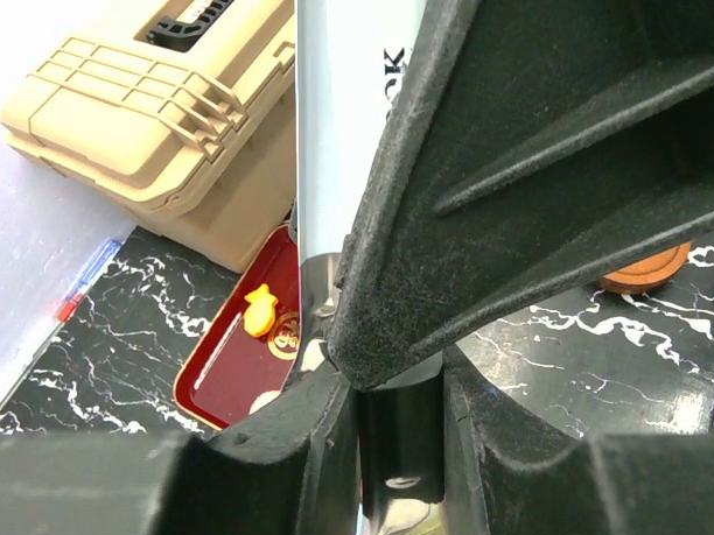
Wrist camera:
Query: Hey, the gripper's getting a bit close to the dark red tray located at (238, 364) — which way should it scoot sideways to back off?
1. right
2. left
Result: 1
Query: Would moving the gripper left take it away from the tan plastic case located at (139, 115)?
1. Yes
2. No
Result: 2
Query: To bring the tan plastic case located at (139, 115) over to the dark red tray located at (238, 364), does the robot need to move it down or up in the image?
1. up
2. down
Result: 2
